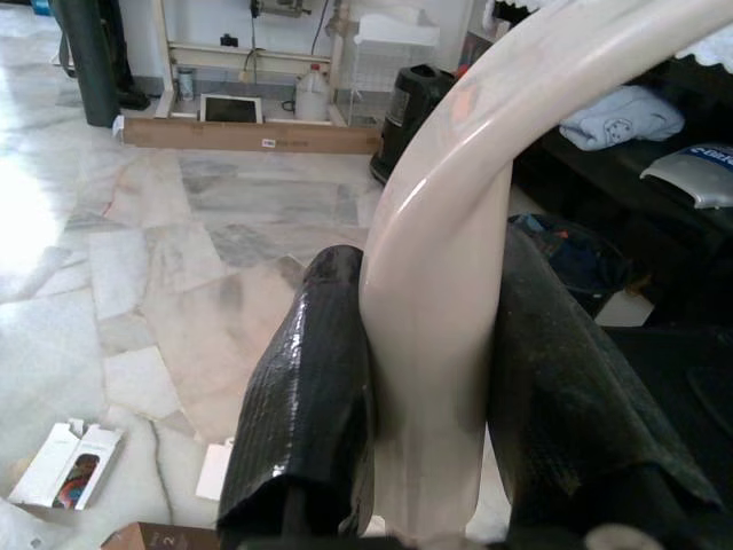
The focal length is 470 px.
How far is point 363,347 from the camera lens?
0.065m

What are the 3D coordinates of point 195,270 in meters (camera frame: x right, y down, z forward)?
(-0.417, 0.010, 1.128)

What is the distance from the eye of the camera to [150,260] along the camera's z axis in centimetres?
113.6

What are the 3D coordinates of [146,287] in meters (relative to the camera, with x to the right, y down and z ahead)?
(-0.505, 0.046, 1.060)

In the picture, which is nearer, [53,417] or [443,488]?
[443,488]

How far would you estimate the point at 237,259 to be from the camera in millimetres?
1188

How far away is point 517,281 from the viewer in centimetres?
7.1

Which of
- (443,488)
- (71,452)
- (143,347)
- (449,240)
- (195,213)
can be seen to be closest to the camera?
(449,240)

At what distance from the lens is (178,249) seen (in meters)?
1.189

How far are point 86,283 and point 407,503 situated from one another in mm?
1151

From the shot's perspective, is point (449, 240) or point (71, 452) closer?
point (449, 240)

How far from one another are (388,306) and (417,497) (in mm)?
44

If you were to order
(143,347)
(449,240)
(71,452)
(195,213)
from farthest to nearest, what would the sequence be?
(195,213)
(143,347)
(71,452)
(449,240)

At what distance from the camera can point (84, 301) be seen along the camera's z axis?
99.8 centimetres

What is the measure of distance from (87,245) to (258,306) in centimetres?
47.8

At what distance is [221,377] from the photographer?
0.891m

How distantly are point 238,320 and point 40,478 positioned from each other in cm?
43.7

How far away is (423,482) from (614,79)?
0.237ft

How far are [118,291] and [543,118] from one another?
44.80 inches

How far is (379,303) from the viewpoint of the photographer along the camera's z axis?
62mm

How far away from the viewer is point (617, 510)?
0.229 feet

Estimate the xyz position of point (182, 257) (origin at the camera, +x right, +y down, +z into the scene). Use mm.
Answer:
(-463, -24, 1165)
